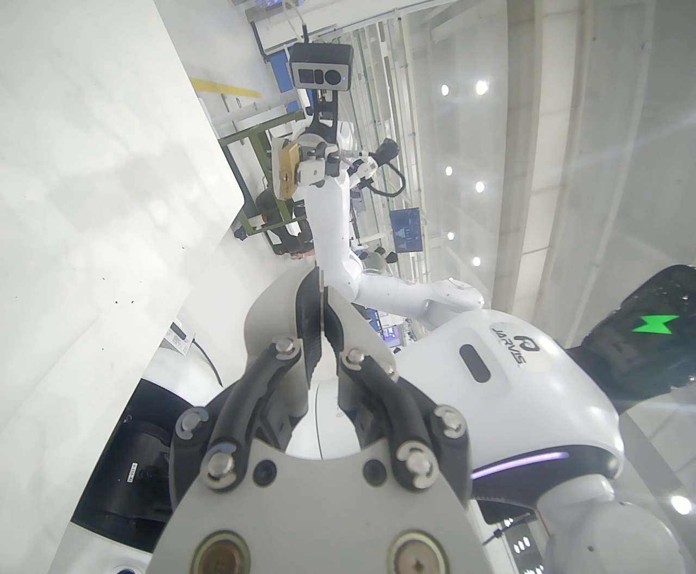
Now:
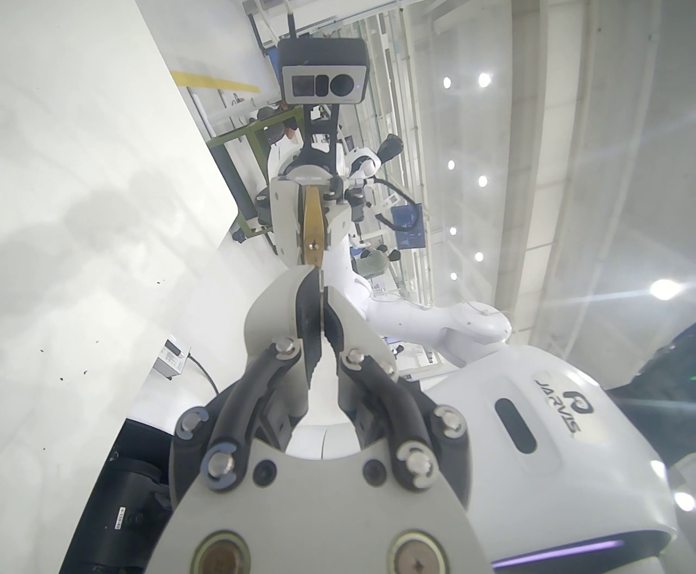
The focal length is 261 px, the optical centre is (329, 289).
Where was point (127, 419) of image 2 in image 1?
[141, 380]
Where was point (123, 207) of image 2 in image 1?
[155, 183]
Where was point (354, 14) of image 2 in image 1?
[354, 22]
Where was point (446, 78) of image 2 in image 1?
[444, 85]
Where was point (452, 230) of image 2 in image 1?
[450, 235]
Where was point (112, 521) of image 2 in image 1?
[125, 474]
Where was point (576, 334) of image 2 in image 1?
[571, 336]
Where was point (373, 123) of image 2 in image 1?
[372, 129]
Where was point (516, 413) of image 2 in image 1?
[475, 354]
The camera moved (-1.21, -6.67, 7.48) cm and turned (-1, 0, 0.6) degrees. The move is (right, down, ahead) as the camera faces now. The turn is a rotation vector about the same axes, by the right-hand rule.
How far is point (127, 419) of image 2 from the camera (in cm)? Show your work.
Match in image 1: (141, 380)
Lens distortion: too large to triangulate
Estimated depth ≈ 51.3 cm
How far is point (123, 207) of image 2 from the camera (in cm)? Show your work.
Match in image 1: (155, 183)
Lens distortion: too large to triangulate
Estimated depth ≈ 31.7 cm
